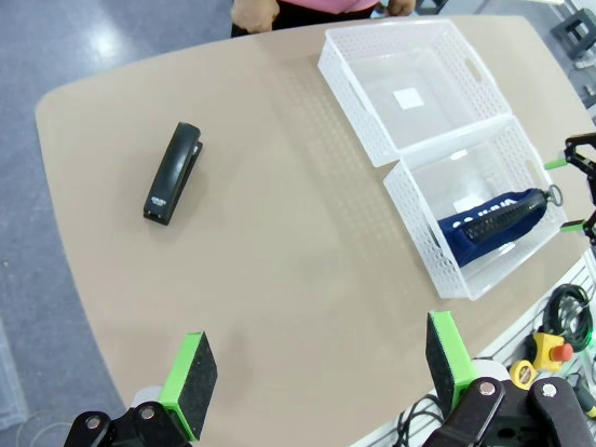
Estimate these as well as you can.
Of the table at [297, 269] and the point at [248, 404], the one in front from the camera's view is the point at [248, 404].
A straight line from the black stapler at [172, 171] to the table at [297, 269] would be 19.5 centimetres long.
From the camera's viewpoint, the closer of the point at [542, 12] and the black stapler at [172, 171] is the black stapler at [172, 171].
